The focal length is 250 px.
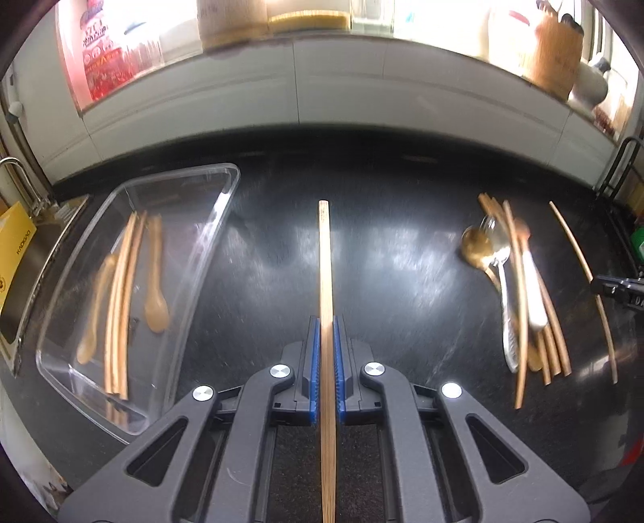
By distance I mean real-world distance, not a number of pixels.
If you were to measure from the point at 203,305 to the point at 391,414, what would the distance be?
0.187 m

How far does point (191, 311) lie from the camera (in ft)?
0.630

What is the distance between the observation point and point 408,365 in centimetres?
16.5

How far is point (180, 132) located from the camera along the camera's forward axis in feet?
1.052

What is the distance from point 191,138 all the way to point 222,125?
6.0cm

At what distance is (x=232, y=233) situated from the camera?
245 millimetres

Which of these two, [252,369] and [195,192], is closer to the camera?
[252,369]

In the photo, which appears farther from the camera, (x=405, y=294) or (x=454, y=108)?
(x=454, y=108)

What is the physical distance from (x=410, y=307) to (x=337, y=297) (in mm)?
61

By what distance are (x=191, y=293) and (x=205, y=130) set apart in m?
0.274

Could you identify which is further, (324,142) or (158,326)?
(324,142)

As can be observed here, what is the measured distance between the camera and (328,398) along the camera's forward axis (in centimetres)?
10.6

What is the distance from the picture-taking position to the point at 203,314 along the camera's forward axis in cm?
19.2

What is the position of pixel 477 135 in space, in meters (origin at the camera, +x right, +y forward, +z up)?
(0.238, 0.289, 0.192)

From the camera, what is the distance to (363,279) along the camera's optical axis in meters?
0.210

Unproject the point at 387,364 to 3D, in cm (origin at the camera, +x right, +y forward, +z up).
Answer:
(4.8, 16.7, -7.6)

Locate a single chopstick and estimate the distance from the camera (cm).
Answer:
(324, 258), 14.9 cm

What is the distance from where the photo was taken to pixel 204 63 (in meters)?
0.229

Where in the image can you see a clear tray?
(226, 189)

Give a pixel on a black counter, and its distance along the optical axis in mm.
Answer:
(403,282), 207 mm
